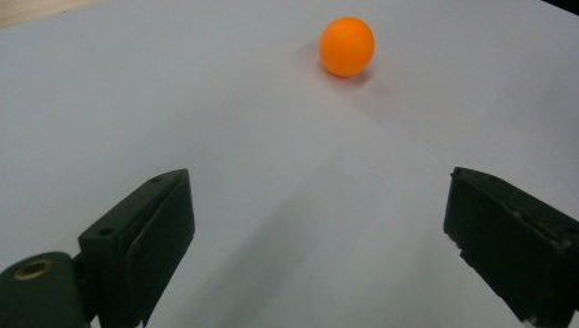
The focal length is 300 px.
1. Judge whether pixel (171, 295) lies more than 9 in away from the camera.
Nope.
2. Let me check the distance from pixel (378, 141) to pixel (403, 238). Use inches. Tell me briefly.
They're about 2.6 in apart.
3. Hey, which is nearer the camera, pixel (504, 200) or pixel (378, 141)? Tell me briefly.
Pixel (504, 200) sits closer.
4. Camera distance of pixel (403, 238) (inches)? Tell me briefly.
About 6.3 in.
